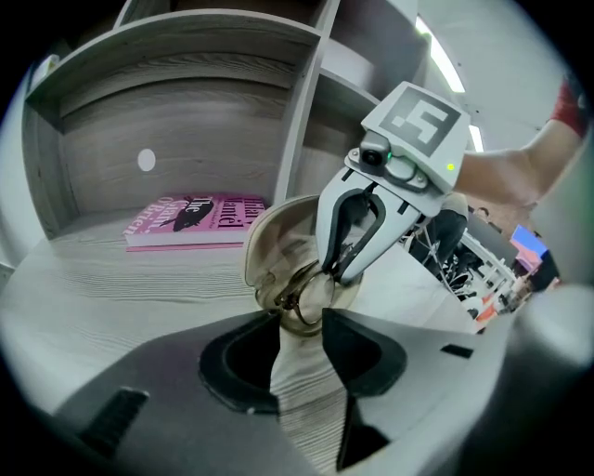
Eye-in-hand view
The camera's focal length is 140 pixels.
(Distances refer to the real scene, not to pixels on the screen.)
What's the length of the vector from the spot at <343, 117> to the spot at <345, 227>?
31.5 centimeters.
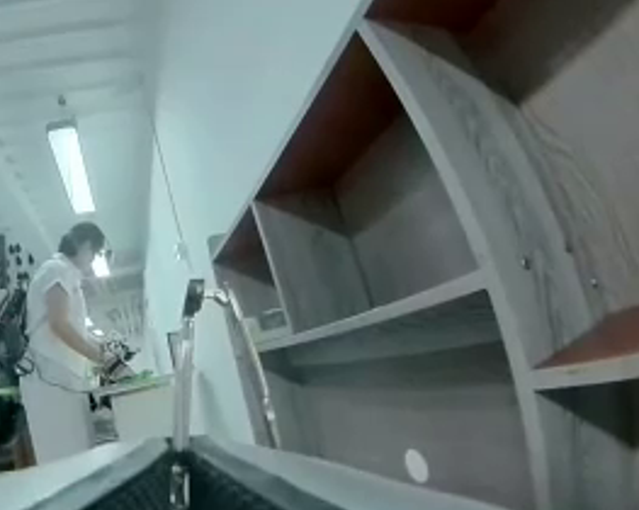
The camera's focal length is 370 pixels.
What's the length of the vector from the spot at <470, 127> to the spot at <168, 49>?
151.3 centimeters.
